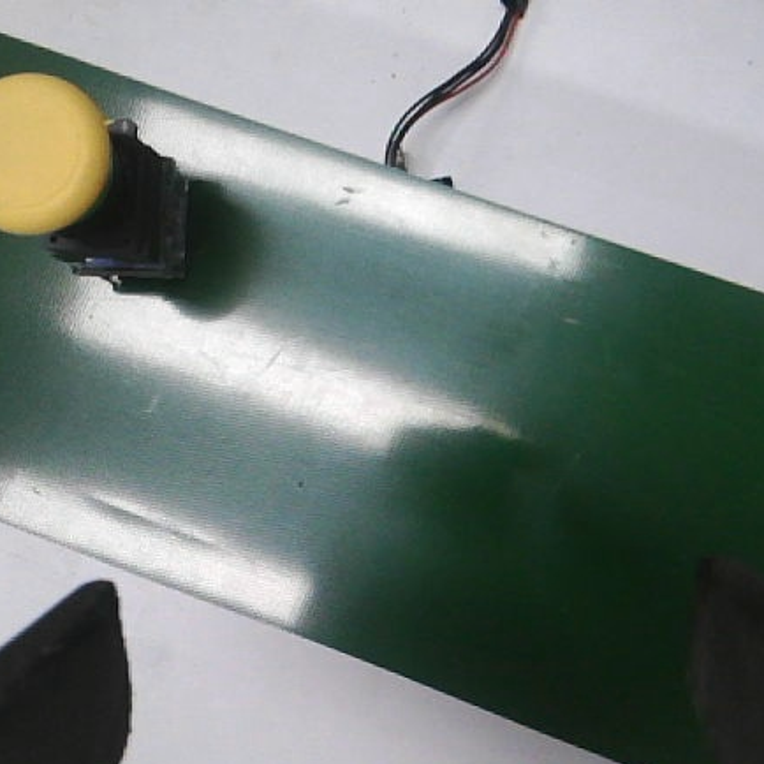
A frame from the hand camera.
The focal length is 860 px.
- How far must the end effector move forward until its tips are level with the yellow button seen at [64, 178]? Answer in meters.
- Approximately 0.110 meters.
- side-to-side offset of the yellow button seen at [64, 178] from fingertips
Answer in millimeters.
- 80 millimeters left.
